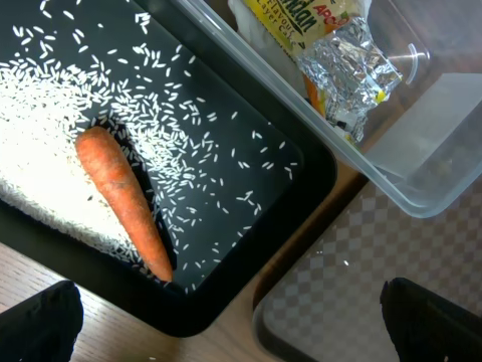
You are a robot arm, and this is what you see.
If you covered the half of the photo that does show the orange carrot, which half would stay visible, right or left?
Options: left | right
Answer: right
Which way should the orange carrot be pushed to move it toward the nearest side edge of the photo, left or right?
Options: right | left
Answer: left
